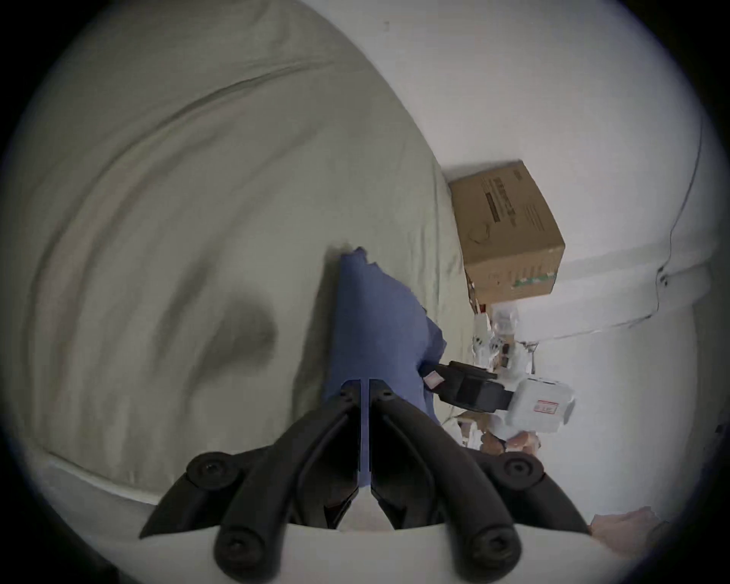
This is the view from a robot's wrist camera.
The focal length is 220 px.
- Need depth of point (313, 430) from the camera. Tell me briefly.
- Depth: 0.065 m.
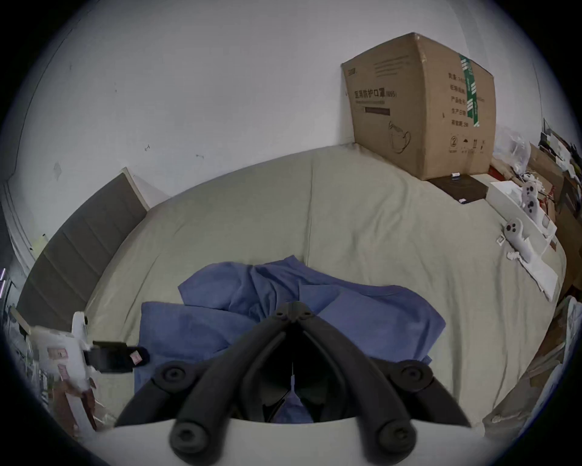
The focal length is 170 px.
- Need depth of point (314, 287) from the camera. Tell me briefly.
- Depth: 0.265 m.
